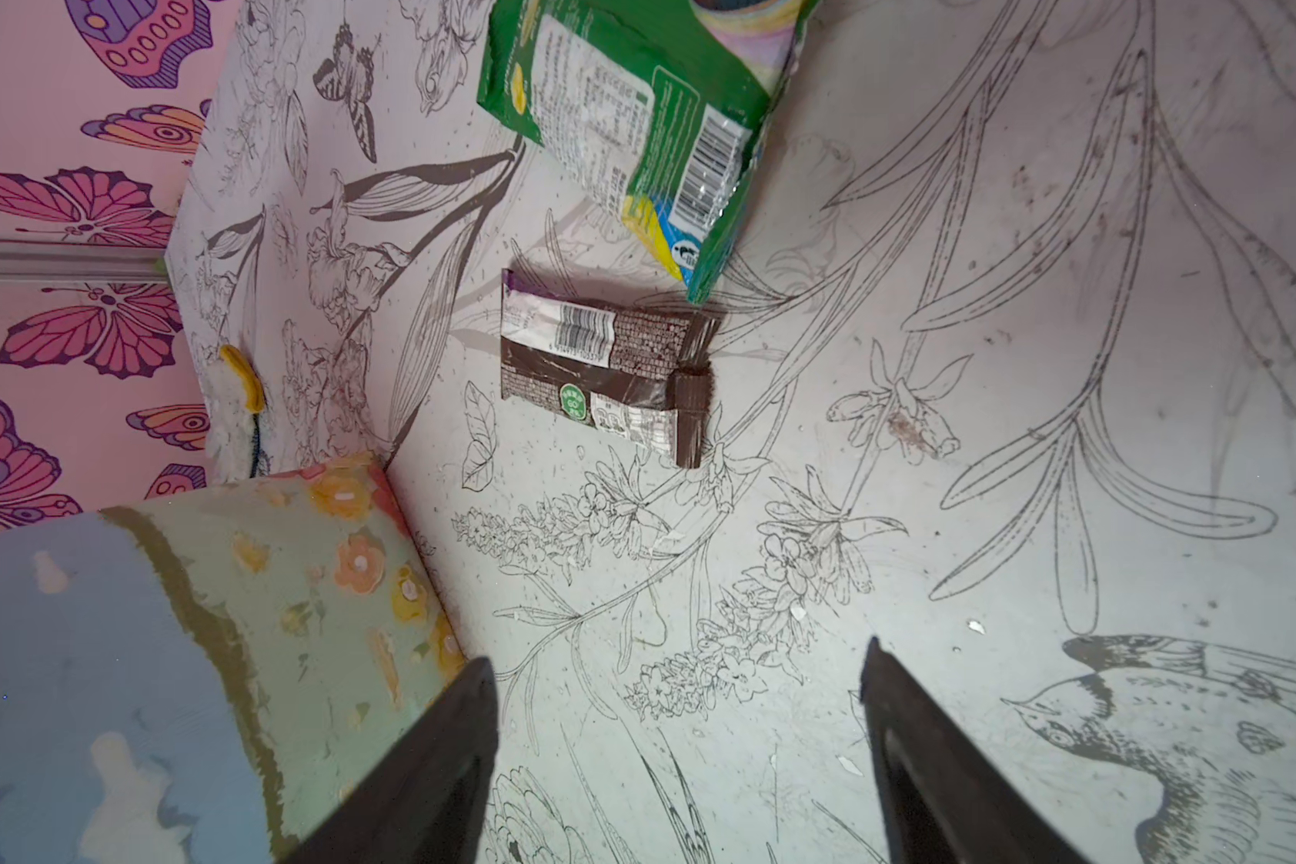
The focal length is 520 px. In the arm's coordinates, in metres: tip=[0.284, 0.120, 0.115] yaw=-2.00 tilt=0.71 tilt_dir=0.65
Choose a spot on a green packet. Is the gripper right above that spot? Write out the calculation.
Green packet: at (638, 80)
Going straight down, the gripper lands at: (860, 507)
Gap right in the picture ≈ -0.068 m
Gap up in the picture ≈ 0.131 m
Picture right, in the arm's axes = (cos(yaw), sin(yaw)) = (cos(-2.00), sin(-2.00)) = (-0.416, -0.909)
Picture up, in the arm's axes = (-sin(yaw), cos(yaw)) = (0.909, -0.416)
Move = gap right · picture right + gap up · picture up = -0.068 · (-0.416, -0.909) + 0.131 · (0.909, -0.416) = (0.147, 0.007) m
Target = tip + move = (0.284, 0.120) + (0.147, 0.007) = (0.431, 0.127) m
Distance to move = √(0.147² + 0.007²) = 0.147 m
Lined up (within 0.02 m)? 0.147 ≥ 0.02, so no
